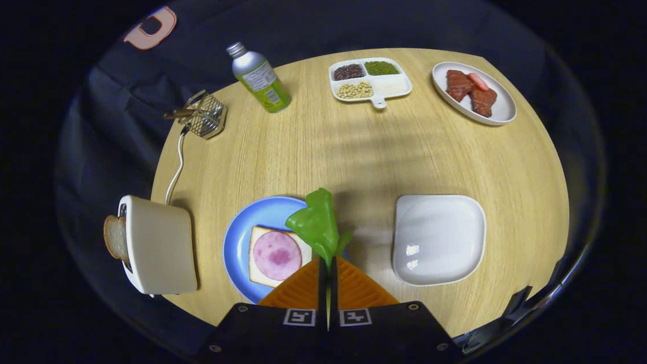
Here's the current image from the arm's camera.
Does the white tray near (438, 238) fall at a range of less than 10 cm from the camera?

No

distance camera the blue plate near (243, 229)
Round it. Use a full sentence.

Measured from the camera, the blue plate near (243, 229) is 28 cm away.

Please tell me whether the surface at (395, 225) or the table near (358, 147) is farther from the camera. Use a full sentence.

When the surface at (395, 225) and the table near (358, 147) are compared by camera distance, the farther is the table near (358, 147).

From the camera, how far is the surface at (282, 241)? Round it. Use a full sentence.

From the viewpoint of this photo, the surface at (282, 241) is 25 cm away.

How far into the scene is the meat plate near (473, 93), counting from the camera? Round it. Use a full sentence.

Along the camera's viewing axis, the meat plate near (473, 93) is 25 cm out.

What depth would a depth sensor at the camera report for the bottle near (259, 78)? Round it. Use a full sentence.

Relative to the camera, the bottle near (259, 78) sits at a depth of 26 cm.

